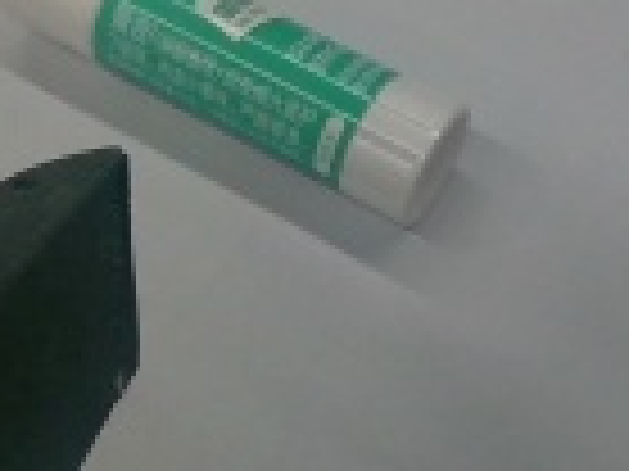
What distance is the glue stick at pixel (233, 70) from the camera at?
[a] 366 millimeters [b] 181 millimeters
[b] 181 millimeters

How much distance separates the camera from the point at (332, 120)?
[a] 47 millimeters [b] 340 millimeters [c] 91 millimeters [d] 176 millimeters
[d] 176 millimeters

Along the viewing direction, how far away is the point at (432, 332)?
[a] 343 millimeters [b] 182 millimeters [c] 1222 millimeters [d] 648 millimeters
[b] 182 millimeters

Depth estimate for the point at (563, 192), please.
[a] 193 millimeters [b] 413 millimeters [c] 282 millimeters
[a] 193 millimeters

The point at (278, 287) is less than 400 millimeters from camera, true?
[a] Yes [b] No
[a] Yes

